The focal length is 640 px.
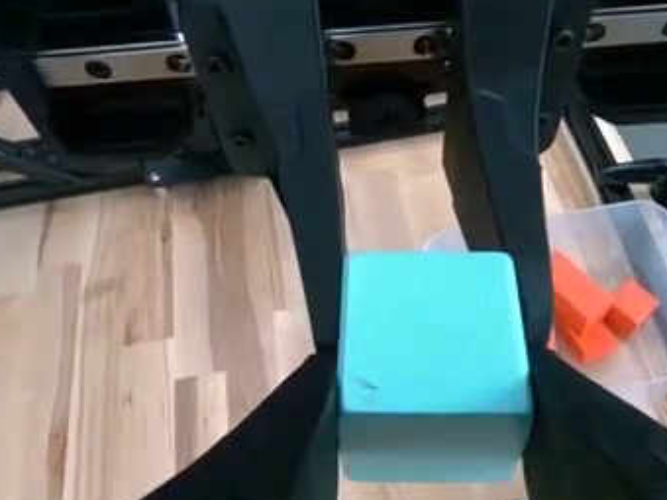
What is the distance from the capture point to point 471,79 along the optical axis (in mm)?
137

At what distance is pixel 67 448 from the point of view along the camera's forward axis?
1.682 ft

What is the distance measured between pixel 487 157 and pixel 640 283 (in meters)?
0.473

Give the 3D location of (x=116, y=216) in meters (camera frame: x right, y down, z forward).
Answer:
(-0.214, -0.033, 0.643)

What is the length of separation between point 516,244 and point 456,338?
0.033 metres

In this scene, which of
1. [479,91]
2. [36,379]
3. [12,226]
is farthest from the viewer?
[12,226]

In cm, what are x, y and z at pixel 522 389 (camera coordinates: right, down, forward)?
(2.8, 2.1, 9.3)

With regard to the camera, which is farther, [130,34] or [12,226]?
[12,226]

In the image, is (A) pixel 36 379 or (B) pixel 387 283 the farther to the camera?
(A) pixel 36 379

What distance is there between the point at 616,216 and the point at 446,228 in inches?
6.01

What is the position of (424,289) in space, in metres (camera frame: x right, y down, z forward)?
(0.016, 0.007, 0.109)

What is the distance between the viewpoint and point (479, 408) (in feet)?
0.308

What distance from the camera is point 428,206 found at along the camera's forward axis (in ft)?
2.009

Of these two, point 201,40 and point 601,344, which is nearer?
point 201,40

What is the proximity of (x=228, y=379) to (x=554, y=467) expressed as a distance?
475 millimetres

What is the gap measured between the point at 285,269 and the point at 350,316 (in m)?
0.484

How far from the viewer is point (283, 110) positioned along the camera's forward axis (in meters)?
0.139

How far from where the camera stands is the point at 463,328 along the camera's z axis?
10.3 cm

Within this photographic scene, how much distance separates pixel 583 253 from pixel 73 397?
46.0 cm

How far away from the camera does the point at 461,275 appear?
0.364 ft

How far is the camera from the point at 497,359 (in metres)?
0.099

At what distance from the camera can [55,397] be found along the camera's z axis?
1.765 feet

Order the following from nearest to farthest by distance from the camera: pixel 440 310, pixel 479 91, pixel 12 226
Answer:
pixel 440 310 < pixel 479 91 < pixel 12 226
